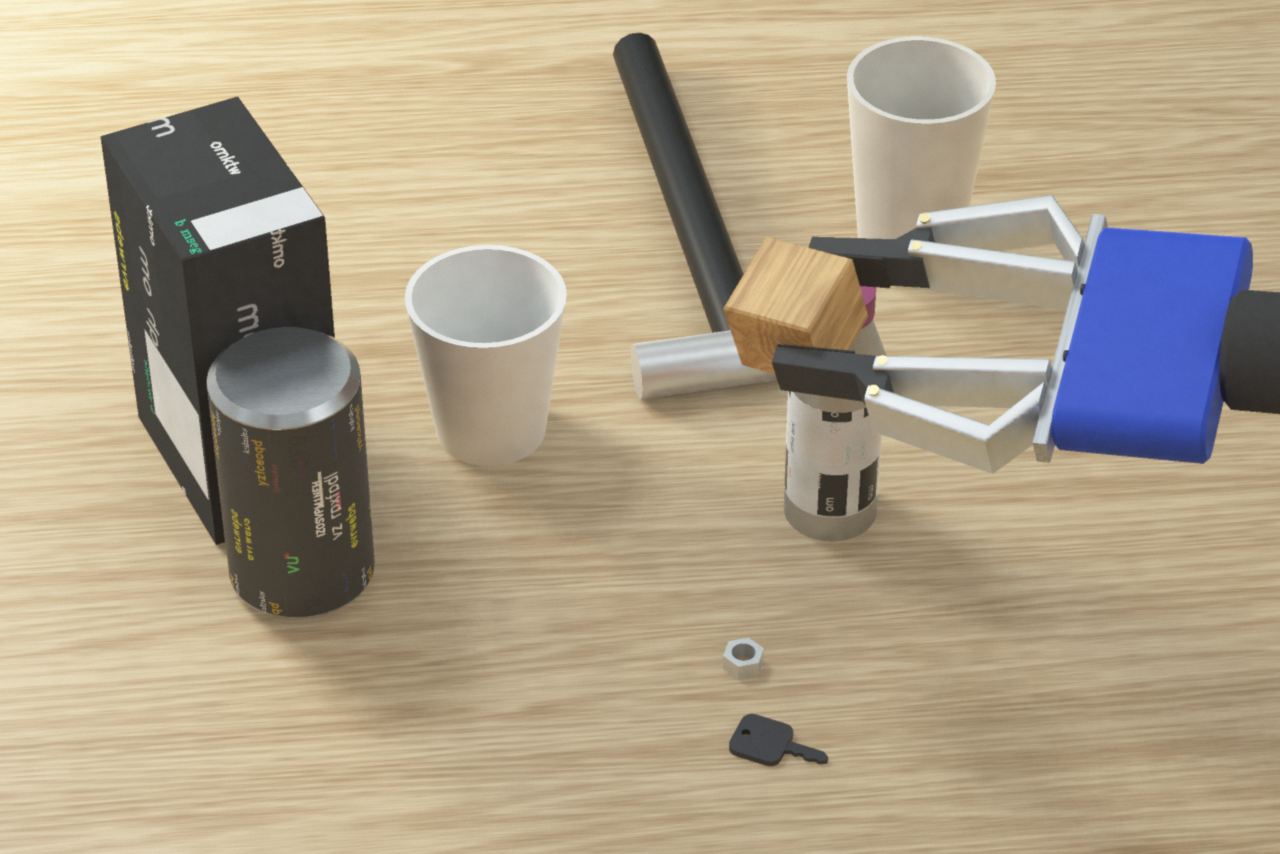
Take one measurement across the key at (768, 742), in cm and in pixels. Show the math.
True size ≈ 4.3 cm
Opposite edges: (735, 732), (827, 760)
Size in pixels = √((827 - 735)² + (760 - 732)²) = 96 px
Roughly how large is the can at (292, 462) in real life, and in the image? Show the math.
True size ≈ 13.3 cm
Opposite edges: (278, 328), (310, 617)
Size in pixels = √((310 - 278)² + (617 - 328)²) = 291 px
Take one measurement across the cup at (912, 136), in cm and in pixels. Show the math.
True size ≈ 6.5 cm
Opposite edges: (851, 141), (985, 132)
Size in pixels = √((985 - 851)² + (141 - 132)²) = 134 px
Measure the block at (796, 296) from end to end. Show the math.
True size ≈ 5.6 cm
Opposite edges: (727, 319), (856, 277)
Size in pixels = √((856 - 727)² + (319 - 277)²) = 136 px
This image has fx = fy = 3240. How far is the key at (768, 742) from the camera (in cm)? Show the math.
Depth = focal length · true size / size in pixels = 3240 · 4.3 / 96 = 145.1 cm
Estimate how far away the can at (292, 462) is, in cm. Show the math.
Depth = focal length · true size / size in pixels = 3240 · 13.3 / 291 = 148.1 cm
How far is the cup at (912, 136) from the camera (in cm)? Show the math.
Depth = focal length · true size / size in pixels = 3240 · 6.5 / 134 = 157.2 cm
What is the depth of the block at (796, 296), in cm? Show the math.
Depth = focal length · true size / size in pixels = 3240 · 5.6 / 136 = 133.4 cm
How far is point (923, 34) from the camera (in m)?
1.797
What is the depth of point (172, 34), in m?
1.796
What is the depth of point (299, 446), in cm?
138.2
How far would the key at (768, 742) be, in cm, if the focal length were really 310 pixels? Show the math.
Depth = focal length · true size / size in pixels = 310 · 4.3 / 96 = 13.9 cm
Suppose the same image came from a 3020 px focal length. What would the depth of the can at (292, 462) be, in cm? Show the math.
Depth = focal length · true size / size in pixels = 3020 · 13.3 / 291 = 138.0 cm
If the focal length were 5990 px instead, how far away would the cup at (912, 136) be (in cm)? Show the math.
Depth = focal length · true size / size in pixels = 5990 · 6.5 / 134 = 290.6 cm
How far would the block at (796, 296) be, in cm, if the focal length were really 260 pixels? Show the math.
Depth = focal length · true size / size in pixels = 260 · 5.6 / 136 = 10.7 cm
